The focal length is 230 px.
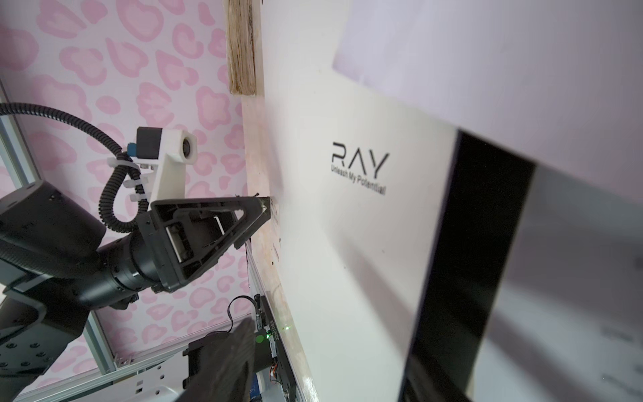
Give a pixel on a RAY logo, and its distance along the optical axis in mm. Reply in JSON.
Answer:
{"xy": [360, 165], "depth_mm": 87}

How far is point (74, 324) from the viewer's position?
0.211 m

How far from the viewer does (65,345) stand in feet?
0.689

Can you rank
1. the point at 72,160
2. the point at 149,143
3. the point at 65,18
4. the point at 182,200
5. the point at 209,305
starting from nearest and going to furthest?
the point at 182,200, the point at 149,143, the point at 65,18, the point at 72,160, the point at 209,305

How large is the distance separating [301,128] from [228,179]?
524mm

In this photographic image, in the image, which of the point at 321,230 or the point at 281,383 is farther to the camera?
the point at 281,383

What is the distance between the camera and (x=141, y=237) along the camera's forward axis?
8.37 inches

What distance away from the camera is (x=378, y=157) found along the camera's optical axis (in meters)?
0.076

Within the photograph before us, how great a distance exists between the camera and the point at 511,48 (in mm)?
47

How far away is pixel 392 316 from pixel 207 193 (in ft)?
2.005

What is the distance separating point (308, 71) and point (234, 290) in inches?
29.76

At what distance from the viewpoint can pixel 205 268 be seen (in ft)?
0.608

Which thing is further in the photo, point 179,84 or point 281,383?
point 179,84

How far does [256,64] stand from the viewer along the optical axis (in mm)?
343

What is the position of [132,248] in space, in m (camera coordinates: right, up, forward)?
(-0.176, -0.041, 0.211)

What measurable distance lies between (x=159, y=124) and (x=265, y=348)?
19.75 inches

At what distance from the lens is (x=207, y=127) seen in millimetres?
552

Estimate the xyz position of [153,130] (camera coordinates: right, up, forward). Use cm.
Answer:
(-16.4, 6.6, 22.1)
